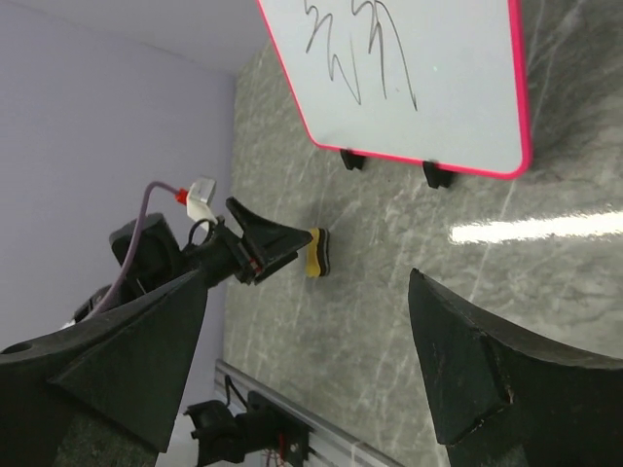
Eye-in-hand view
(1) Which one is farther, camera-wise: point [351, 181] or point [254, 192]?
Solution: It would be point [254, 192].
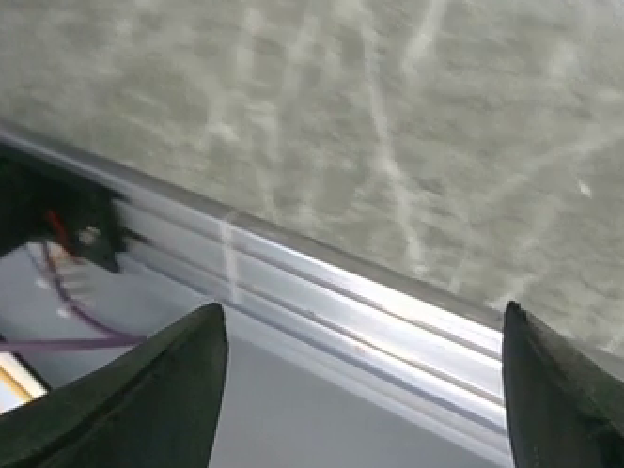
(2) Which one is farther, camera-wise: point [459, 78] or point [226, 145]?
Solution: It would be point [226, 145].
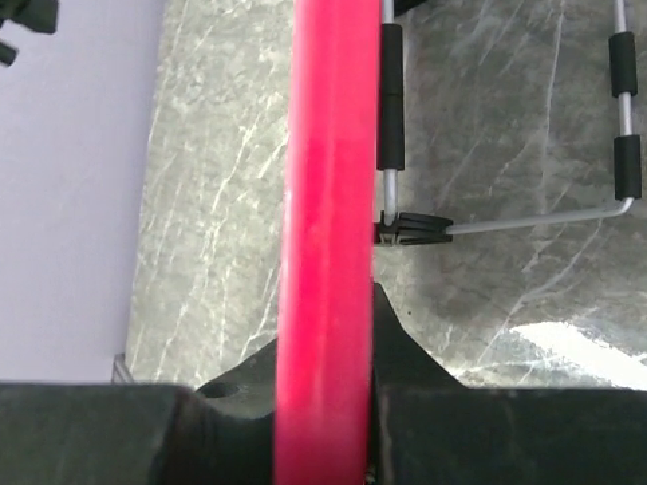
(3) Which one is farther, camera-wise: point [133, 371] or point [267, 215]?
Solution: It would be point [133, 371].
